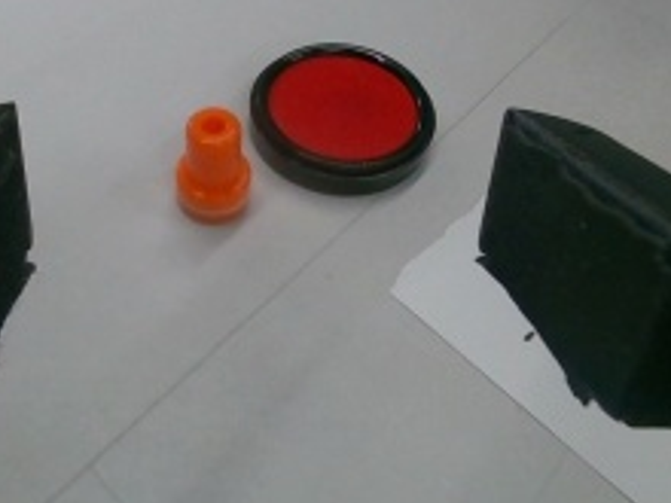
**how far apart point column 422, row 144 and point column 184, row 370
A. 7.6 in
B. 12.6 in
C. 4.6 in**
C

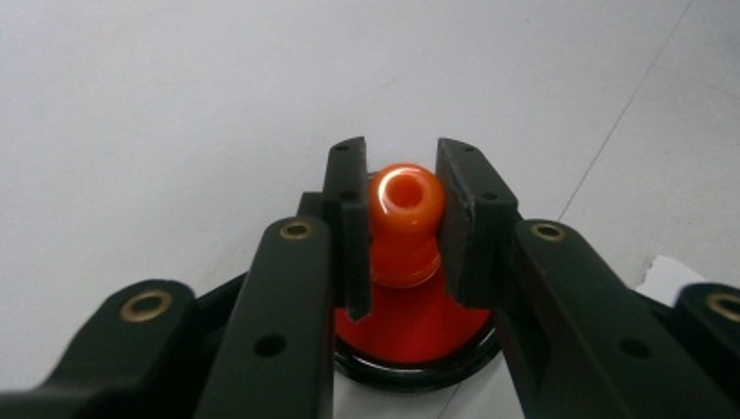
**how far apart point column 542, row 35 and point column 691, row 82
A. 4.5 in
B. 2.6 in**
B

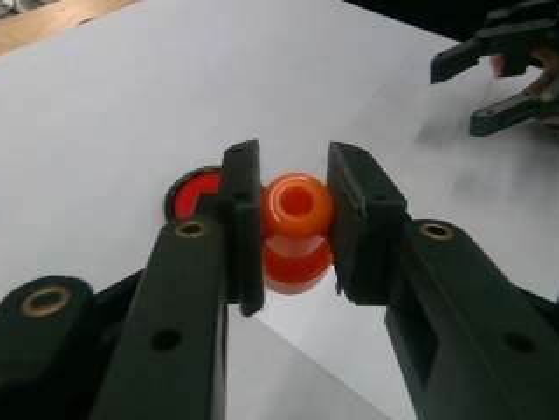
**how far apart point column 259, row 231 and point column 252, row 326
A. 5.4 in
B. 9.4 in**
A

